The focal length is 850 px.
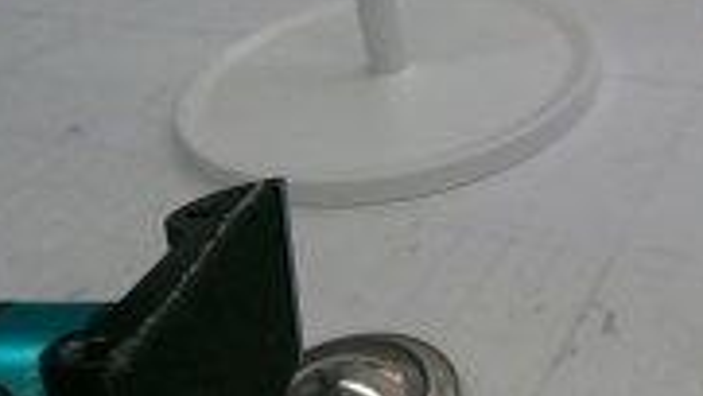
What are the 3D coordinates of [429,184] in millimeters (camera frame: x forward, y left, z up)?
(346, -32, 6)

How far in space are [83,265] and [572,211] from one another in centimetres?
19.2

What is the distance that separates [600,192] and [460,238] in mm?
59

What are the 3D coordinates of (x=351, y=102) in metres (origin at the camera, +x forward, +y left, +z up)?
(0.406, -0.001, 0.045)

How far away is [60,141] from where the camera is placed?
457 mm

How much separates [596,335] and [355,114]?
17.4 centimetres

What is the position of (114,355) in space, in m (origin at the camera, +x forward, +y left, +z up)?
(0.068, 0.017, -0.012)

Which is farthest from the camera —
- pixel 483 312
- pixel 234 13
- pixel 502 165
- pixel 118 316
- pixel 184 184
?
pixel 234 13

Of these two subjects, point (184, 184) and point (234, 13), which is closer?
point (184, 184)

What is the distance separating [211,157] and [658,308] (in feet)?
0.679

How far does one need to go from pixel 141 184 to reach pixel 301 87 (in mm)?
87

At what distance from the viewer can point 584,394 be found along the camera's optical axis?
0.243m

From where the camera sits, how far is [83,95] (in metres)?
0.498

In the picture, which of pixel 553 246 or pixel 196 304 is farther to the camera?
pixel 553 246

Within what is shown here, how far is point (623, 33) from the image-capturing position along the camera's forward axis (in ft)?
1.427

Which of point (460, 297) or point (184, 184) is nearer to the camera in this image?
point (460, 297)

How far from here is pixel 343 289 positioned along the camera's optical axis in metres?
0.310

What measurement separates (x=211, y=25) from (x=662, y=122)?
1.003ft

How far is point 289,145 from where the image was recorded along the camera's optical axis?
382mm

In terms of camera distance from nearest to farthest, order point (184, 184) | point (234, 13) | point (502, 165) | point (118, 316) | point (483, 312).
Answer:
point (118, 316) → point (483, 312) → point (502, 165) → point (184, 184) → point (234, 13)

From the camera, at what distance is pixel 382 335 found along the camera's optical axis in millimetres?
279

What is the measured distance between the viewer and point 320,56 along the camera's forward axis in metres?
0.455

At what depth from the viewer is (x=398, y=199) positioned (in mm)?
348
